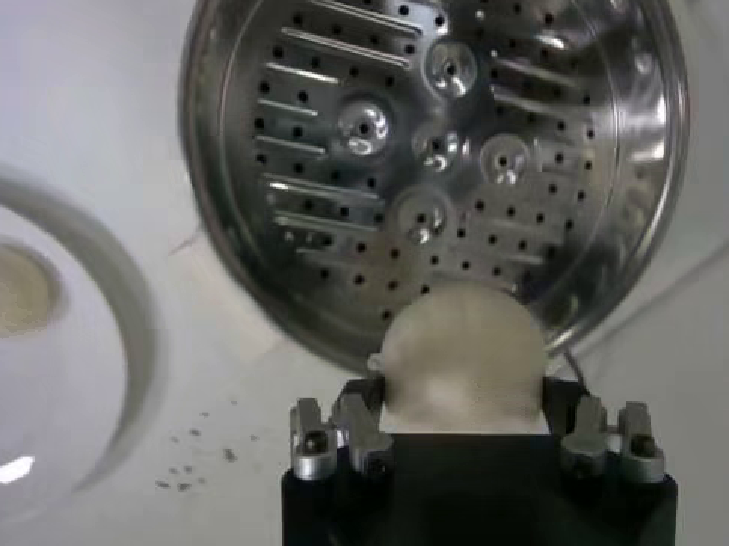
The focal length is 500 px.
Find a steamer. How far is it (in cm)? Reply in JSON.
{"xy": [430, 159], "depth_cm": 34.6}
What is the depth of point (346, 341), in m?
0.32
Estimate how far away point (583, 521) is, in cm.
13.1
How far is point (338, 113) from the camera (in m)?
0.33
